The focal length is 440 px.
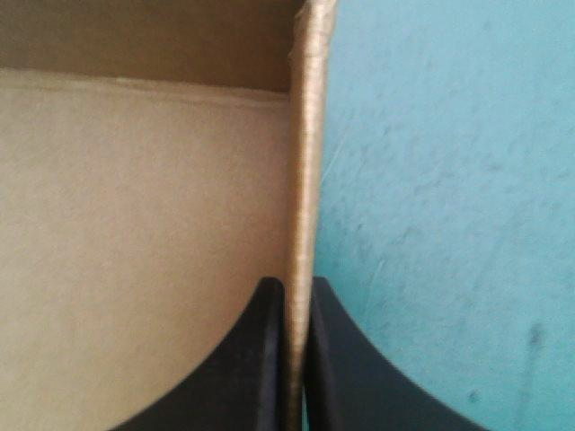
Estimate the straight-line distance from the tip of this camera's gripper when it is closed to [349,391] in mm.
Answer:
54

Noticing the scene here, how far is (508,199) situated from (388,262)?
58mm

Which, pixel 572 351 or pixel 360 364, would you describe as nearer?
pixel 360 364

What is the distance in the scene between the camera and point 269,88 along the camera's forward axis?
178mm

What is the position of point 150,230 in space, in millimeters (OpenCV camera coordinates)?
(-57, 15, 188)

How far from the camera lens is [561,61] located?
0.195 meters

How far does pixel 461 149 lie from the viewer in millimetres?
193

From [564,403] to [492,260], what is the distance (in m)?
0.065

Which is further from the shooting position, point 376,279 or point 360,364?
point 376,279

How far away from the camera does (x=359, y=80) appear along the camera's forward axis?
7.67 inches

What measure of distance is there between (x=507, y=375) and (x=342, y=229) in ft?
0.297

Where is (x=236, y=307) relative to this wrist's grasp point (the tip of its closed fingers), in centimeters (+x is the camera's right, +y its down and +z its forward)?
(-2.2, 1.5, 6.4)

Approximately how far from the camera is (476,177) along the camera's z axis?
7.54 inches

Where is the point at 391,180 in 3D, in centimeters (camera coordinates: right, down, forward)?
(4.5, -0.6, 19.2)

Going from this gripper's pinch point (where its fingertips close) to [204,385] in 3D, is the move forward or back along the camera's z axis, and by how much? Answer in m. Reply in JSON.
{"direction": "back", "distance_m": 0.051}

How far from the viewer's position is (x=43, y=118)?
0.613 feet

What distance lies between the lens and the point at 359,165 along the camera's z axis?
0.632ft

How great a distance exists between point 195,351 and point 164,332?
0.049 feet

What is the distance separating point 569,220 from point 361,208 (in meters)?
0.087

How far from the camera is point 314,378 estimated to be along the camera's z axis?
0.289ft

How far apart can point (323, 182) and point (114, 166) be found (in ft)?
0.291

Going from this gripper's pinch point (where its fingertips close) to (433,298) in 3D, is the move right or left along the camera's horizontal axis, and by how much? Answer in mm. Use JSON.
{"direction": "right", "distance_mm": 61}

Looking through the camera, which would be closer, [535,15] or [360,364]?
[360,364]

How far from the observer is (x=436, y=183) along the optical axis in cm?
19.2

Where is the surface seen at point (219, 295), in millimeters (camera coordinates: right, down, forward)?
(-28, 42, 187)
